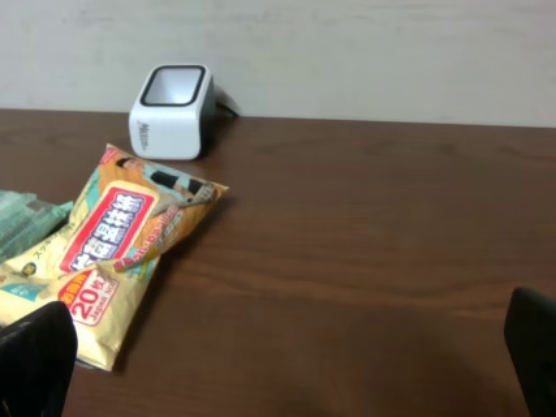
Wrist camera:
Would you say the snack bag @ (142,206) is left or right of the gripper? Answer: Left.
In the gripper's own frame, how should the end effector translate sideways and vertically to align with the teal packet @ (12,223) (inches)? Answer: 9 in left, 5 in down.
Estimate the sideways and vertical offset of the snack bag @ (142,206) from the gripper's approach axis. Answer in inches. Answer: 4 in left, 4 in down.
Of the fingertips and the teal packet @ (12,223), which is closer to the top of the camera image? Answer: The teal packet @ (12,223).
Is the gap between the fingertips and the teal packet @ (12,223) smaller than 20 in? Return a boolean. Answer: True
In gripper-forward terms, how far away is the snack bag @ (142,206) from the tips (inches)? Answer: 9 in.
